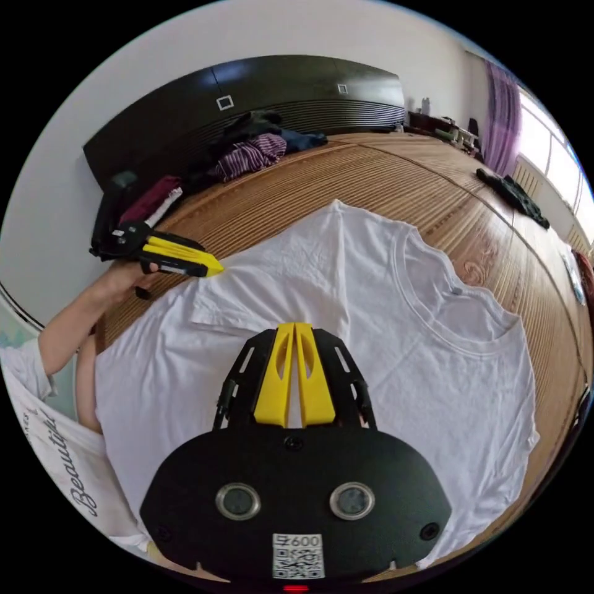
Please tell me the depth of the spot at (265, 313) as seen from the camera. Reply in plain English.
25.9cm.
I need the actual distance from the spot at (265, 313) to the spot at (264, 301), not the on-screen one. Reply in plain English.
Estimated: 2.1cm.
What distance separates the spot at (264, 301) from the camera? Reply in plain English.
Estimated at 26.7cm.
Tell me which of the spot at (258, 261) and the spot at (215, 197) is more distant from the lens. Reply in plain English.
The spot at (215, 197), I'd say.
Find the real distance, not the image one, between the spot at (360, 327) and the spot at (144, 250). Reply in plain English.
The distance is about 34.6cm.
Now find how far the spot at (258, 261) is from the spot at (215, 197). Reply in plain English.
It comes to 42.3cm.
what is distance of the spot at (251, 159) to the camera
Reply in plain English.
The depth is 52.9cm.
